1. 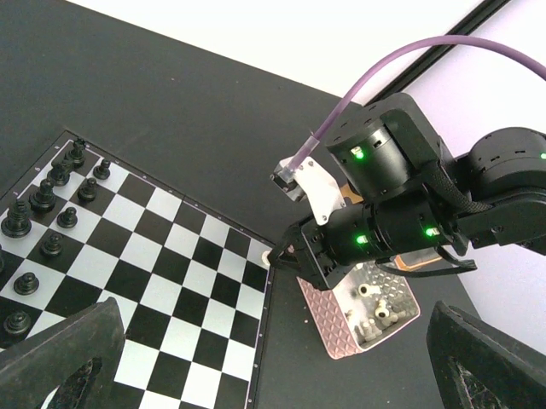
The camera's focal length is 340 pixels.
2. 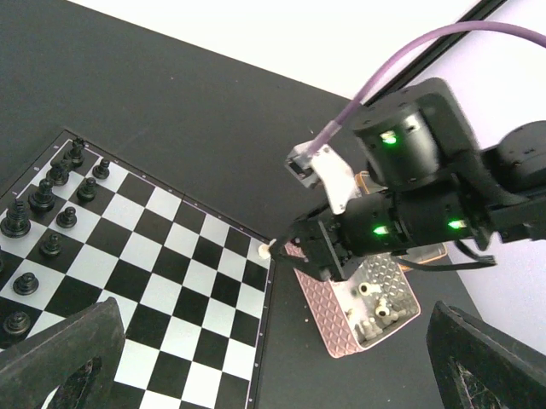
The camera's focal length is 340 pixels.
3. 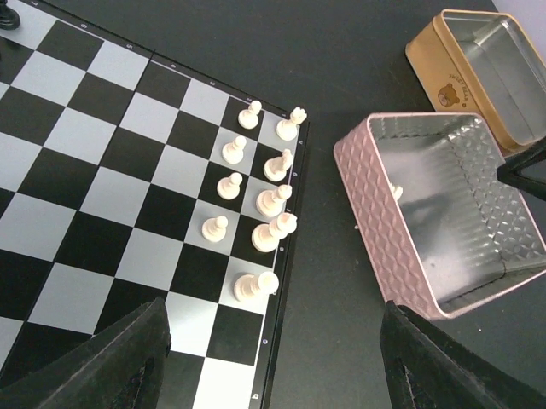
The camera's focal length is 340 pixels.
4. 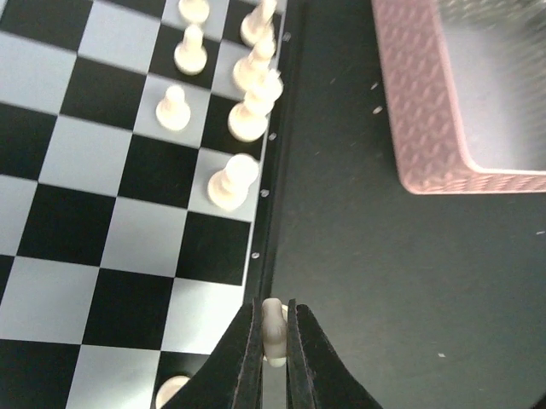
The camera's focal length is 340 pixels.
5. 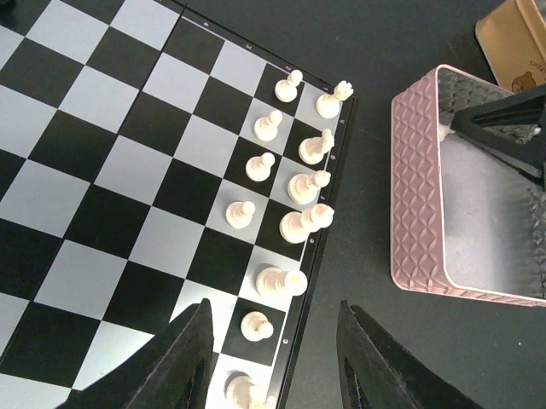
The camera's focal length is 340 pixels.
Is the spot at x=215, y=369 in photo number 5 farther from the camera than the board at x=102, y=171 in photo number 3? no
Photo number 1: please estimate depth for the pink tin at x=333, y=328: approx. 16.2 inches
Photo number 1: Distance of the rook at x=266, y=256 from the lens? approx. 16.3 inches
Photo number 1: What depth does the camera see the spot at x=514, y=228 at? approx. 8.3 inches
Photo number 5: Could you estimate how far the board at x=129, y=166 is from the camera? approx. 7.3 inches
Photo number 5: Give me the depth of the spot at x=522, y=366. approx. 11.1 inches
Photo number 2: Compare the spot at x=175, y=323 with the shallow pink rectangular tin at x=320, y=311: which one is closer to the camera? the spot at x=175, y=323
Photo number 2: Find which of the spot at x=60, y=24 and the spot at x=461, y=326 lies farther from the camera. the spot at x=60, y=24
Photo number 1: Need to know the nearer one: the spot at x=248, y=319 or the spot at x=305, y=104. the spot at x=248, y=319
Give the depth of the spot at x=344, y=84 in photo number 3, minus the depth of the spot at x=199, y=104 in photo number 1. -6.0 inches
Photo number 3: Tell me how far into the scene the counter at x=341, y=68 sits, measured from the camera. approx. 14.2 inches
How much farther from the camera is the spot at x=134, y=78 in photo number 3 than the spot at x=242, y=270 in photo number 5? 1.7 inches
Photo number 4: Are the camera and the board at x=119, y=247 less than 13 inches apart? yes
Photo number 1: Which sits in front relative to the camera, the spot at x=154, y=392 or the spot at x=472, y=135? the spot at x=154, y=392
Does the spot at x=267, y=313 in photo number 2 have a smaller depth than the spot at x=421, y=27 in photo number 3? yes
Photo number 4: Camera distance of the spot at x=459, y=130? approx. 6.9 inches
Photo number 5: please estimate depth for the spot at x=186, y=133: approx. 8.0 inches
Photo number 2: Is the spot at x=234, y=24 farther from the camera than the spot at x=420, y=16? no
